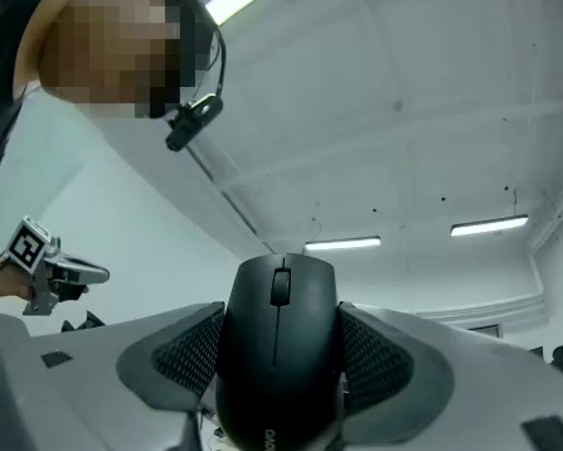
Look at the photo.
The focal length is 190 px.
Need depth of the spot at (x=147, y=285) from the camera. Reply in plain English.
The z-distance from the camera to the spot at (x=147, y=285) is 6.5 feet.
What is the range offset of the spot at (x=242, y=129) behind the spot at (x=289, y=81)? Reply in plain English.
The depth gap between the spot at (x=289, y=81) and the farther spot at (x=242, y=129) is 2.1 feet.
is the spot at (x=364, y=130) further away than 4 feet from cam
Yes or no?
yes
Of the two, the spot at (x=234, y=176) and the spot at (x=159, y=292), which is closest to the camera? Reply in plain English.
Of the spot at (x=234, y=176) and the spot at (x=159, y=292), the shallower in depth is the spot at (x=159, y=292).
depth from camera for the spot at (x=204, y=193)
Reply in plain English.
The camera's distance to the spot at (x=204, y=193) comes out to 10.1 feet.
